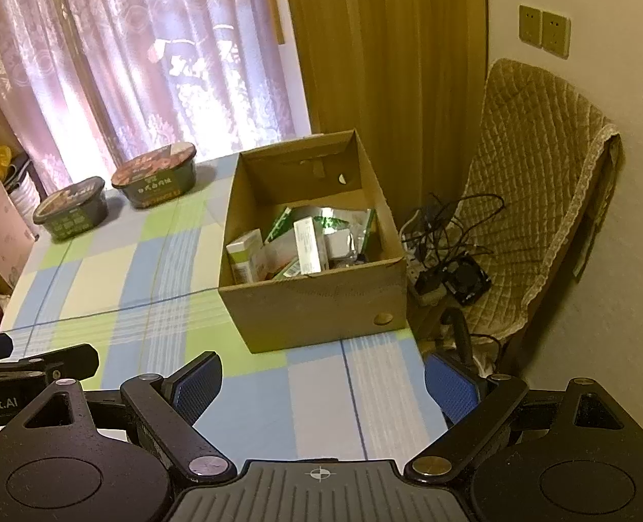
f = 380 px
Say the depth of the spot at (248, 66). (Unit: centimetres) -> Looks like 153.1 centimetres.
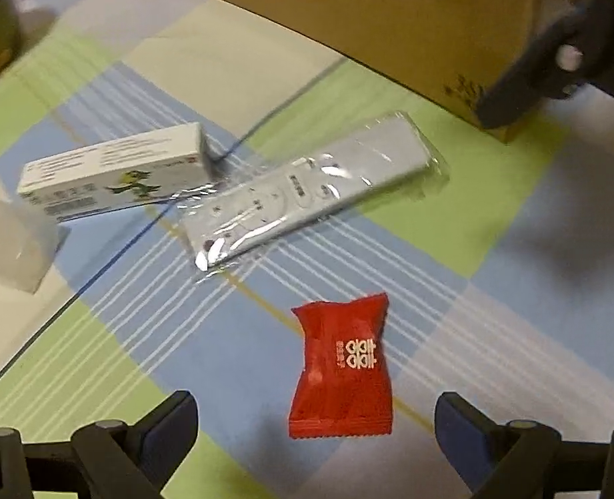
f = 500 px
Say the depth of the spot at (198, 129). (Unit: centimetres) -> Looks like 28.2 centimetres.
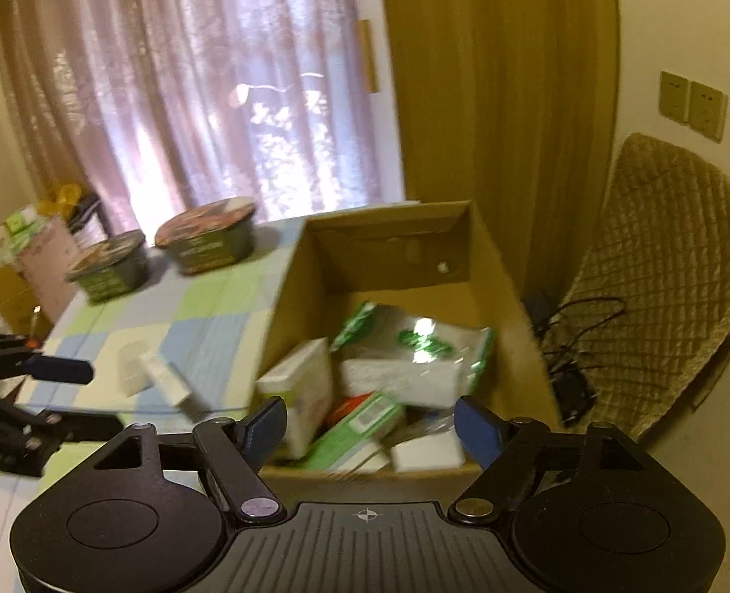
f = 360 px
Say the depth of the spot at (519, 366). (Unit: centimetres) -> Looks like 27.7 centimetres.
